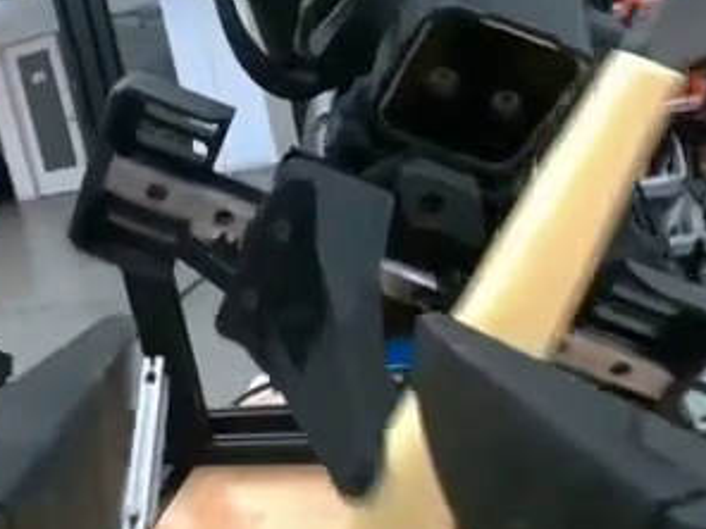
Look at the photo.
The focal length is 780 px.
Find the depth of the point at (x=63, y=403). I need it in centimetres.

7.3 centimetres

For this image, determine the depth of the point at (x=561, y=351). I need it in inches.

9.2 inches

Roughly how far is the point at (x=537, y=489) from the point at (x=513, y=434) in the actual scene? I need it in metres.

0.006 metres

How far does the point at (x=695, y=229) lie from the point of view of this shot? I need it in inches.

82.8 inches

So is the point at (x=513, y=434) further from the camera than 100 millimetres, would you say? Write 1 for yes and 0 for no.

0

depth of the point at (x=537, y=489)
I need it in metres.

0.081 metres

